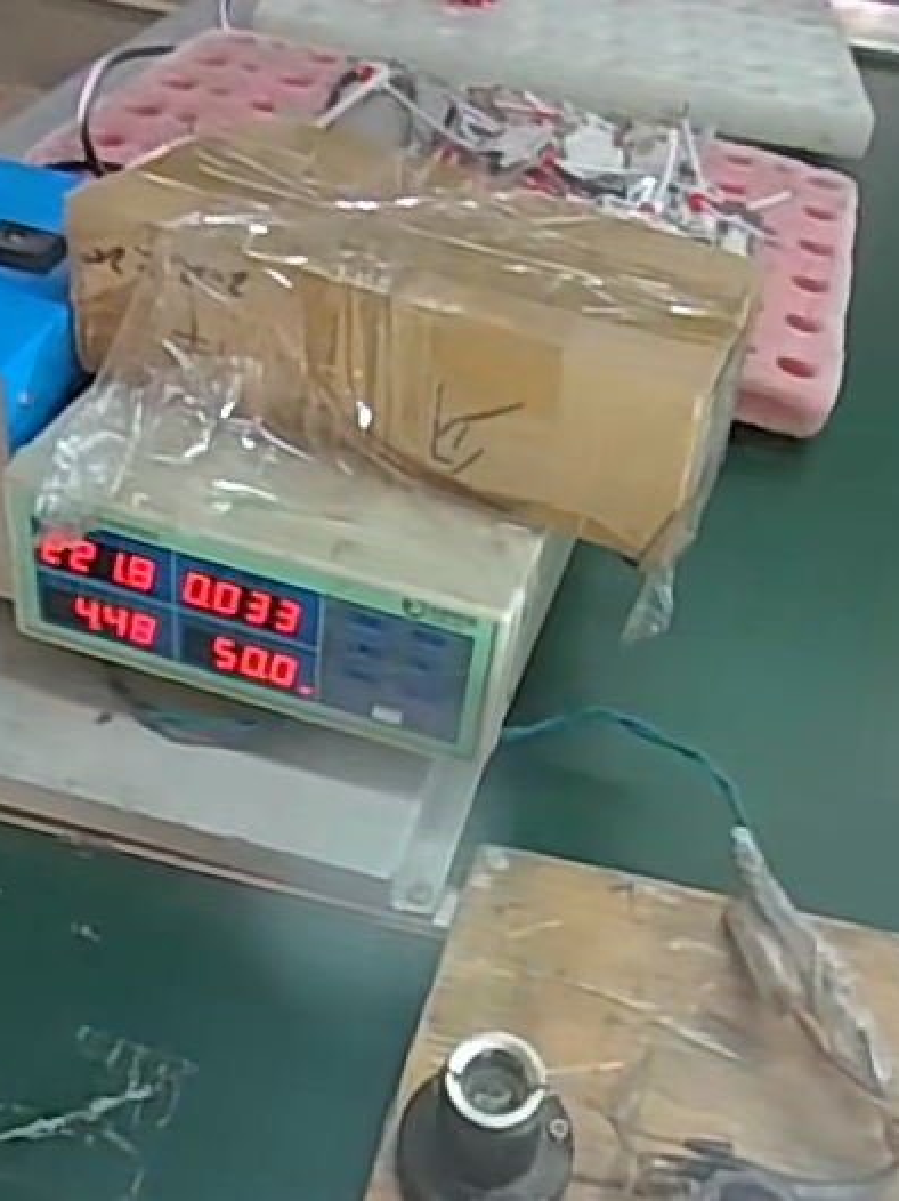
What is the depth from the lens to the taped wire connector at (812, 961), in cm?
51.4
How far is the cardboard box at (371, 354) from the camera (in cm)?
58.5
